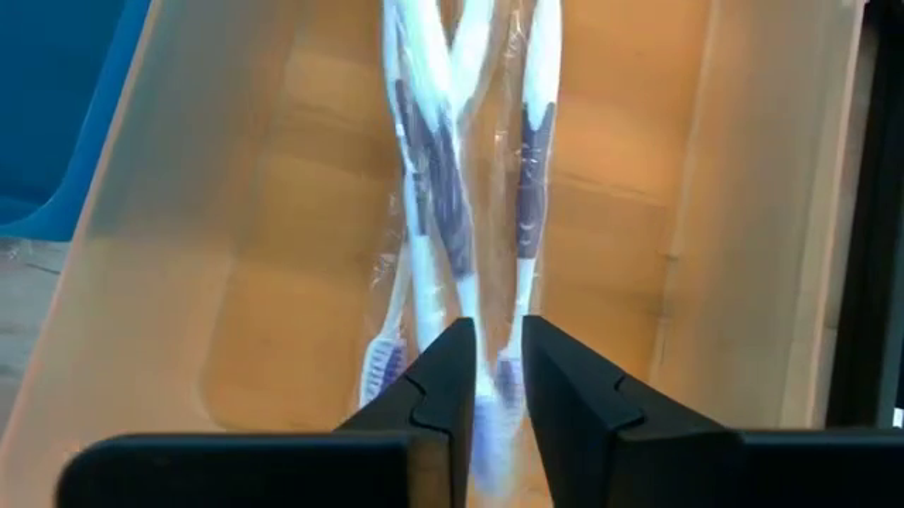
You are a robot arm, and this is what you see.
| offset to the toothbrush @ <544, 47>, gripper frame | right: 2.3 cm, up: 6.9 cm and forward: 10.5 cm |
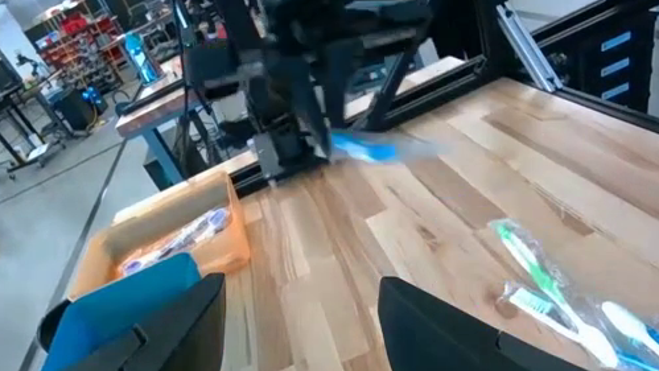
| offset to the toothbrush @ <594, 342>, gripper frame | right: 22.4 cm, down: 12.8 cm and forward: 16.4 cm |
